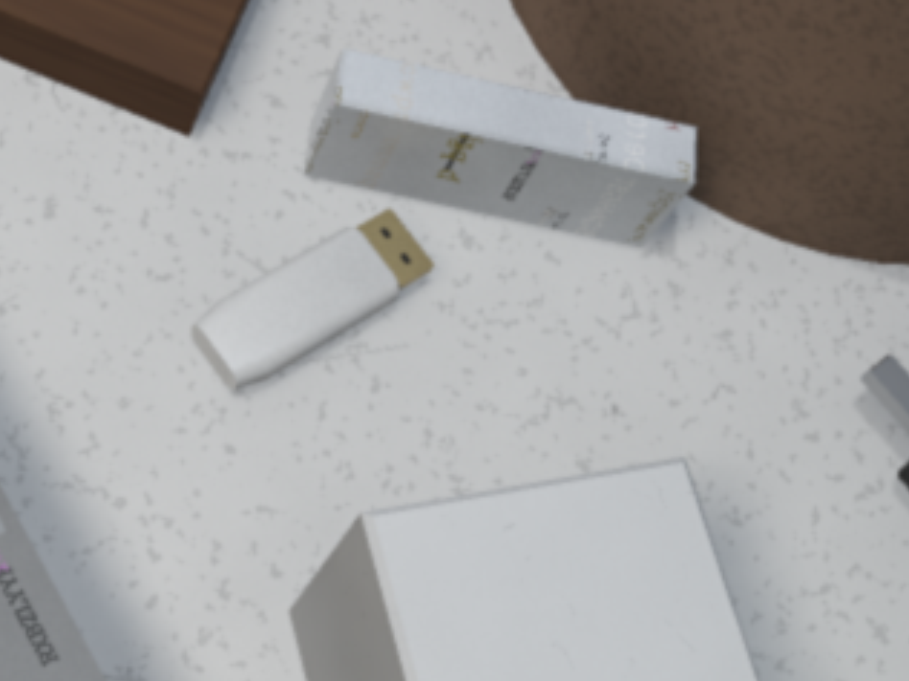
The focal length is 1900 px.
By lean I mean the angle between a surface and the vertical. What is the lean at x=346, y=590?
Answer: 0 degrees
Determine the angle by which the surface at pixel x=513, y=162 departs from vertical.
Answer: 0 degrees
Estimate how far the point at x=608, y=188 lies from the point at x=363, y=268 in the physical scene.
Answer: 4.8 cm
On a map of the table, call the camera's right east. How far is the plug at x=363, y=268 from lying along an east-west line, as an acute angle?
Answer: 39 degrees
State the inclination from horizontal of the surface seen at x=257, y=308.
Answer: 1 degree
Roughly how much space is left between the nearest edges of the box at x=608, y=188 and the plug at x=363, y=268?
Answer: 0.6 cm
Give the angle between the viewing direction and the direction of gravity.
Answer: 30 degrees
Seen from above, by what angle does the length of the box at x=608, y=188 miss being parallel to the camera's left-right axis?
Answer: 5 degrees
